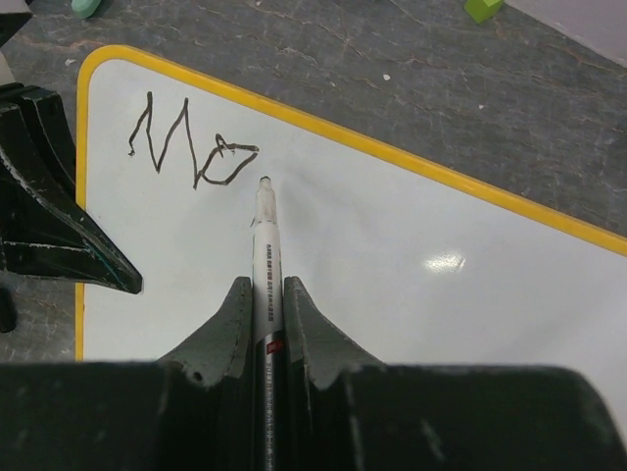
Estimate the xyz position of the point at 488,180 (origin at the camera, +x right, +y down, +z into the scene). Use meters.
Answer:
(0.166, -0.053, 0.419)

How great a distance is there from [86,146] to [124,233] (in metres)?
0.051

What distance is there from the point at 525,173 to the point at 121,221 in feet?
1.213

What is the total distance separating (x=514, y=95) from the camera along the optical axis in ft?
1.450

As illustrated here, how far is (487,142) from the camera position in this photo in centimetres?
42.8

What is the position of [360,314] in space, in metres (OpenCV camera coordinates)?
(0.024, 0.041, 0.223)

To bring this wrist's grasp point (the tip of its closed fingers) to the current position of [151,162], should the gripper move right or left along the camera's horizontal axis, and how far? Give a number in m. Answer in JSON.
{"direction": "left", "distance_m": 0.067}

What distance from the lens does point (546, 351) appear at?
8.21 inches

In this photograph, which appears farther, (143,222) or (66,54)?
(66,54)

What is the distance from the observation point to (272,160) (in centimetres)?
19.3

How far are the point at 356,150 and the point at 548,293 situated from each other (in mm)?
105

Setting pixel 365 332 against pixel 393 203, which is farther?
pixel 365 332

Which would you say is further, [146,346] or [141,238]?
[146,346]

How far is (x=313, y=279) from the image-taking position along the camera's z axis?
219 mm

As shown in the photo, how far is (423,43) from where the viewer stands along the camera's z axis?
0.448m

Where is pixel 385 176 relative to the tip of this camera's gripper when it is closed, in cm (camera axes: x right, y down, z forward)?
(4.5, -4.3, 3.7)

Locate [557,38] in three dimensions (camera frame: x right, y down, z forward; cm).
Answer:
(25.2, -20.4, 46.1)

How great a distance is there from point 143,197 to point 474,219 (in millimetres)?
163

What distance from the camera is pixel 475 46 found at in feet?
1.482

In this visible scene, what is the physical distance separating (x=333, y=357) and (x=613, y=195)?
17.73 inches

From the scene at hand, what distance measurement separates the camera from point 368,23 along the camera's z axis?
0.449 meters

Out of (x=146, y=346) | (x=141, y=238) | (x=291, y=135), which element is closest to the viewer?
(x=291, y=135)

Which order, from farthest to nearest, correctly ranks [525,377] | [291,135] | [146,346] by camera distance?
[146,346], [291,135], [525,377]

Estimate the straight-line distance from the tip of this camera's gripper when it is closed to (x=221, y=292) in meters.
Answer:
0.097

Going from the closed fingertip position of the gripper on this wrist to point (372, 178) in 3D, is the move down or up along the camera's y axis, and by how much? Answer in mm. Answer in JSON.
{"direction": "up", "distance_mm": 43}

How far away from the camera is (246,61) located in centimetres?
42.8
